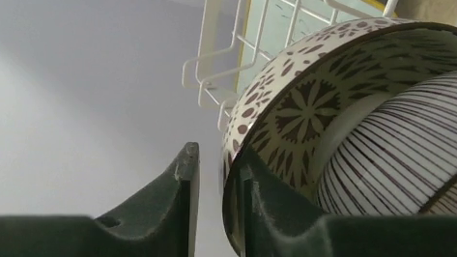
<question>If this photo were rotated a quarter turn clockwise, which part would the striped bowl at (438,150) end up in, top or bottom?</question>
<answer>bottom</answer>
<question>Which half of the picture would contain the part of the pink flowered bowl at (354,61), right or left, after a flip that keeps the top and bottom edges where they are?</question>
<answer>left</answer>
